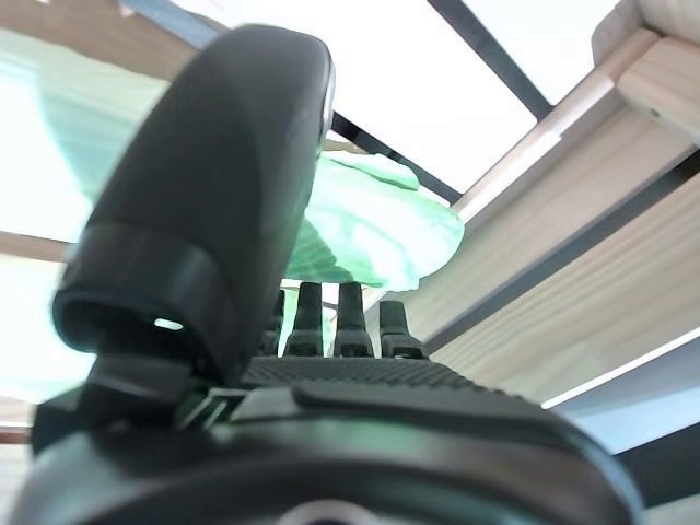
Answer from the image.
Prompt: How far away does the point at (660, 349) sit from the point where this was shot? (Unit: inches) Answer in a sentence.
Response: From the lens, the point at (660, 349) is about 5.9in away.

